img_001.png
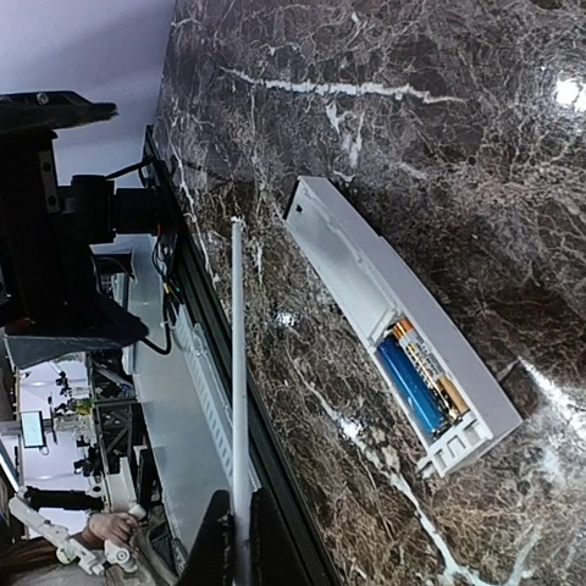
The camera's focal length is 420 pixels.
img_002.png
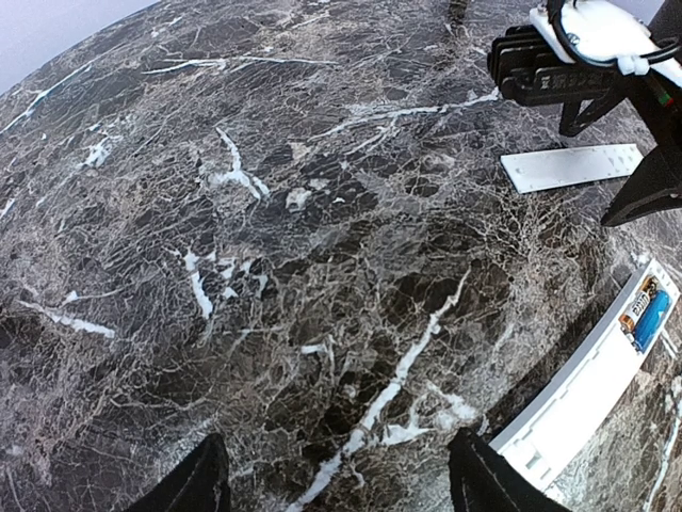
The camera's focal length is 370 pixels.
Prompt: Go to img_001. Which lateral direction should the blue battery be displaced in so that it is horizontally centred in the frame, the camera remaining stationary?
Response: left

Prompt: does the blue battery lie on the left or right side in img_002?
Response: right

